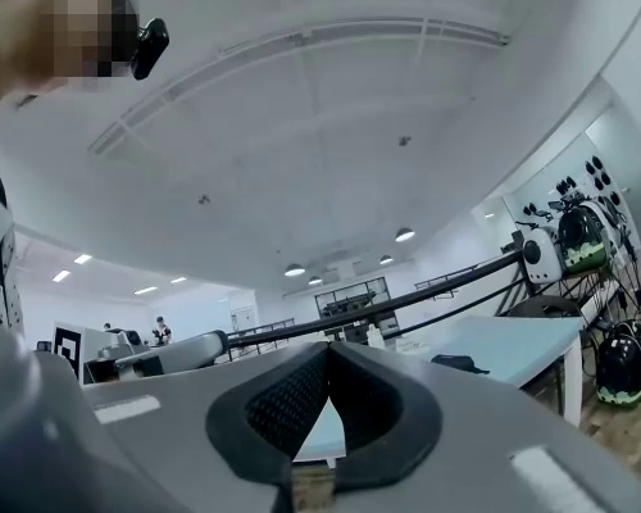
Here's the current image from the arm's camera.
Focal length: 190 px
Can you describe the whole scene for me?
This is a wide, distorted view of a bright indoor room with a white ceiling and several lights. A dark gripper is at the bottom over a grey surface, with a pale blue table beyond it. Black and white equipment with cables is on the right, and a black-and-white square marker is on the left.
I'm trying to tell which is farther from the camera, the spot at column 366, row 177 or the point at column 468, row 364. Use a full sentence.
In terms of distance to the camera, between the spot at column 366, row 177 and the point at column 468, row 364 the larger belongs to the spot at column 366, row 177.
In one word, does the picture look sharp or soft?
Soft
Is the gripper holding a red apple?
No, there's no apple in view.
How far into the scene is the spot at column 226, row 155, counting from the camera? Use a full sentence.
In camera coordinates, the spot at column 226, row 155 has a depth of 269 cm.
